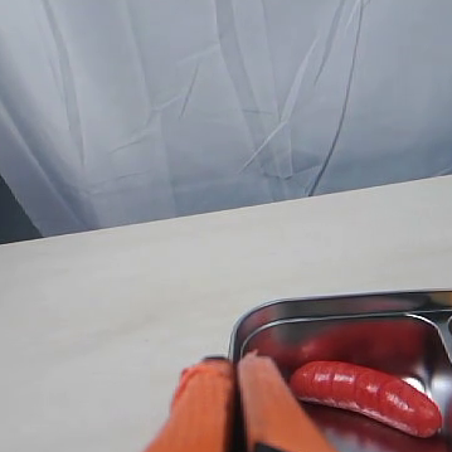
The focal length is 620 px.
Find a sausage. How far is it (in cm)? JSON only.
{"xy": [374, 393], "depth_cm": 38.2}
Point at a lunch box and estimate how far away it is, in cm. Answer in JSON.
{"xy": [438, 335], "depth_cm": 38.7}
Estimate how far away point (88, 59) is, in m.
0.706
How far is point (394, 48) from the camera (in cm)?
74.8
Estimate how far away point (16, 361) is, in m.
0.493
